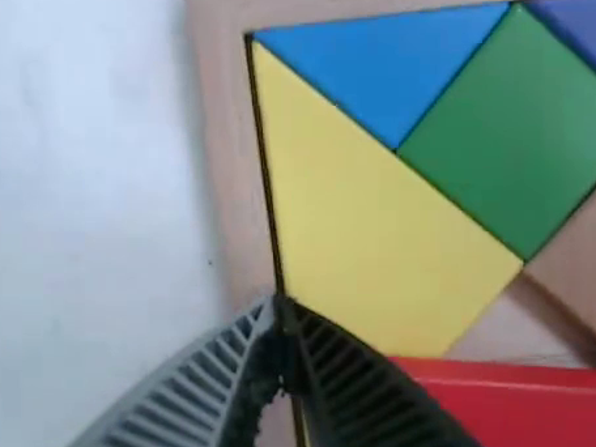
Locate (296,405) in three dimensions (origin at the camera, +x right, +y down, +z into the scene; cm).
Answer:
(0.0, 3.9, 12.6)

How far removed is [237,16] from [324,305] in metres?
0.057

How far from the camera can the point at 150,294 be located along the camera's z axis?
0.123 metres

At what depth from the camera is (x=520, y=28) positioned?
10.4 centimetres

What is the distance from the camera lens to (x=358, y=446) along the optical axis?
0.288ft

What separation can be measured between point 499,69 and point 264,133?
0.045m

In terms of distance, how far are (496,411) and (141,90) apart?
9.2 centimetres

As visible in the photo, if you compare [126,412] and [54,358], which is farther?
[54,358]

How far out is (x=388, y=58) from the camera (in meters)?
0.107

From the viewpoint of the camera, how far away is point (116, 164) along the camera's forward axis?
0.117m

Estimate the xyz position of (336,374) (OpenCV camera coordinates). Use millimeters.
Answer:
(7, 26, 102)

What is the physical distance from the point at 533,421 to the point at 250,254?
64 millimetres

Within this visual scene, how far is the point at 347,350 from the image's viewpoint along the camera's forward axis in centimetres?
10.4

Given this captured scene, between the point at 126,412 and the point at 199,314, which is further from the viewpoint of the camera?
the point at 199,314

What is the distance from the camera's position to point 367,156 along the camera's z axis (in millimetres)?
111

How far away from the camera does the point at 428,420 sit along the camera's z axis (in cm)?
9.0

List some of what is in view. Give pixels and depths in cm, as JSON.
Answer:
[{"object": "yellow triangle", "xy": [367, 235], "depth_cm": 11.4}, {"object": "tray", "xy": [224, 131], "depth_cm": 11.1}]

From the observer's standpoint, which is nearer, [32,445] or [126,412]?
[126,412]
